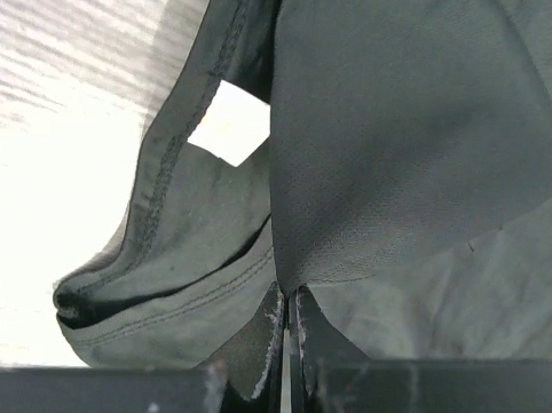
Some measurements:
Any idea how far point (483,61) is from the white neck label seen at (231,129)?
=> Somewhere around 11.0 centimeters.
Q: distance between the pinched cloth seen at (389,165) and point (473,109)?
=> About 5.1 centimeters apart.
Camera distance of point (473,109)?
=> It's about 19.6 centimeters away.
